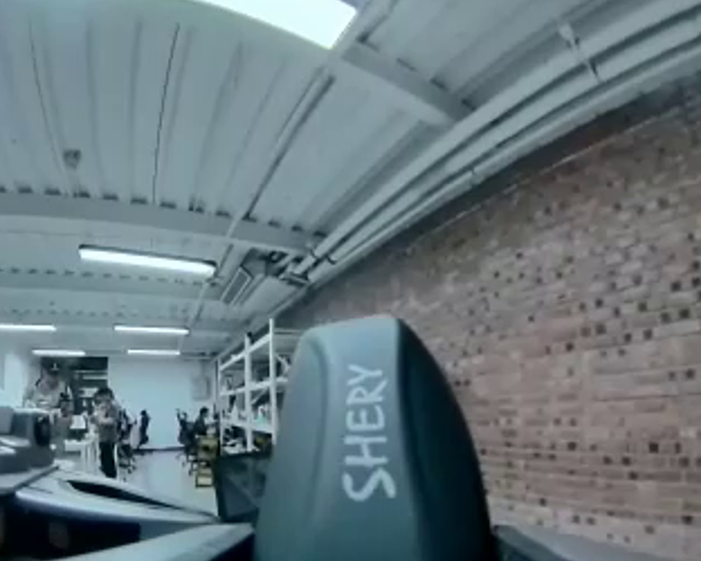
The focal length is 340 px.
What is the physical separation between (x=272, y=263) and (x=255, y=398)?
1589 millimetres

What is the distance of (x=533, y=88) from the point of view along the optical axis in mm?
1339

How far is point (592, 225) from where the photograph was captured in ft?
4.62

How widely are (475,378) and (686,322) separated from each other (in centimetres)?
111.9

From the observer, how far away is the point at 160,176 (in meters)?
2.41

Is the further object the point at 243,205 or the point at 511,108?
the point at 243,205

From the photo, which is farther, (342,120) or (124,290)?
(124,290)

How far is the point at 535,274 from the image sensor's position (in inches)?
63.69

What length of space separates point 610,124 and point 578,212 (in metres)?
0.48

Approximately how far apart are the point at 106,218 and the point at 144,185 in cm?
41.6

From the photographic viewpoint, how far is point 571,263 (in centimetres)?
146.2

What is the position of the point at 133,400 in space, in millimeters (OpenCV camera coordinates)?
(-3542, 1770, 4789)

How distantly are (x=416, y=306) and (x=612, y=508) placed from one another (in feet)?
5.55

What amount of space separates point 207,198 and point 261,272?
1.04 metres

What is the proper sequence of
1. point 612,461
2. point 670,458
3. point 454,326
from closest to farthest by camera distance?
point 670,458, point 612,461, point 454,326

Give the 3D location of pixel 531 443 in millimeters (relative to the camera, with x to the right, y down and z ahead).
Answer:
(906, 782, 1417)

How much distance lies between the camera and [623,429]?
107.1 centimetres

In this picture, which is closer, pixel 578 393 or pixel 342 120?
pixel 578 393

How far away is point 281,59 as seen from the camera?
1.66 metres

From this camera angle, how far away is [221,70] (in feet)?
5.51

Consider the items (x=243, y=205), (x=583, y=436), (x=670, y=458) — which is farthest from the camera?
(x=243, y=205)

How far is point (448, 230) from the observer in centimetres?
222.4

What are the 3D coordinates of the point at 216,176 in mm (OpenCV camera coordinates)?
(-982, -794, 2502)
